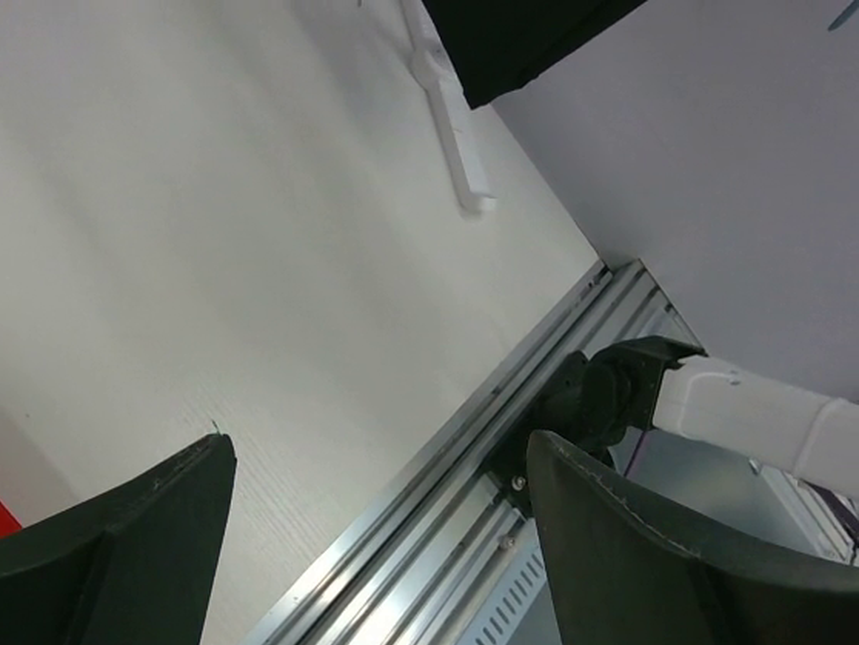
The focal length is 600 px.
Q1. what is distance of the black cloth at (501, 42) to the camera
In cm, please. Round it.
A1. About 44 cm.

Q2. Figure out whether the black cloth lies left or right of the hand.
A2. Confirmed: right.

